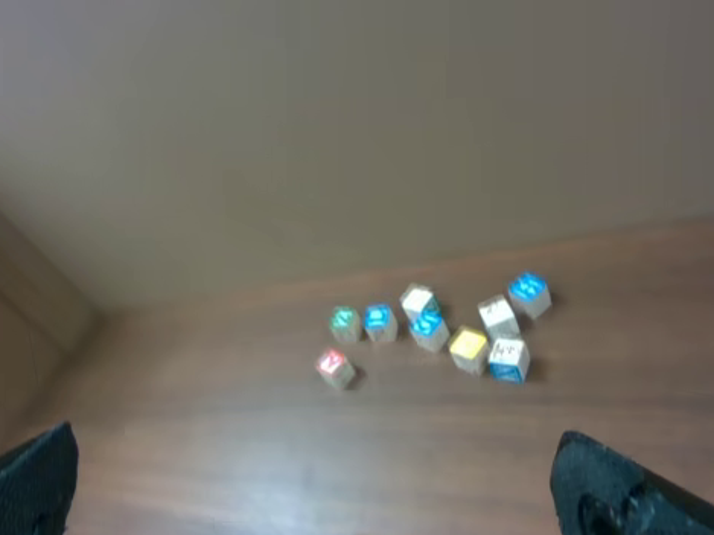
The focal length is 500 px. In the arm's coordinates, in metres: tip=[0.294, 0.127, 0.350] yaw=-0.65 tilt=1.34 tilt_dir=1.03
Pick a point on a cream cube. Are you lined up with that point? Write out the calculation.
Cream cube: at (469, 343)
Going straight down, the gripper lands: below the picture
Error right in the picture ≈ 0.015 m
Error up in the picture ≈ 0.299 m
Picture right, in the arm's axes = (cos(yaw), sin(yaw)) = (cos(-0.65), sin(-0.65)) = (0.796, -0.605)
Picture up, in the arm's axes = (-sin(yaw), cos(yaw)) = (0.605, 0.796)
Move = error right × picture right + error up × picture up = 0.015 × (0.796, -0.605) + 0.299 × (0.605, 0.796) = (0.193, 0.229) m
New position = tip + move = (0.294, 0.127) + (0.193, 0.229) = (0.487, 0.356) m
Distance to move = √(0.193² + 0.229²) = 0.299 m
Lined up (within 0.02 m)? 0.299 ≥ 0.02, so no
